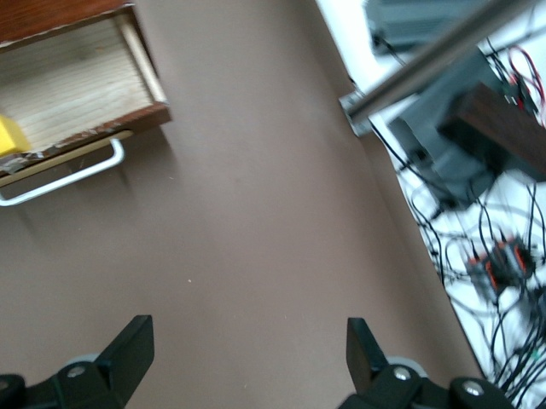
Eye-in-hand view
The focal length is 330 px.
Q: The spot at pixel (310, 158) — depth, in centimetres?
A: 65.5 cm.
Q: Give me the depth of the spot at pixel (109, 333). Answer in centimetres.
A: 56.7 cm.
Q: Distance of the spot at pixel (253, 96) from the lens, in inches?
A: 25.2 in.
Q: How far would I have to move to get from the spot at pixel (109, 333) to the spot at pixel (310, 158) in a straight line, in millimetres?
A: 484 mm.
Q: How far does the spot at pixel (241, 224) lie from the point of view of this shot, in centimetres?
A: 62.2 cm.
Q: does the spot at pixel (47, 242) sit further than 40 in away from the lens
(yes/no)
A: No.
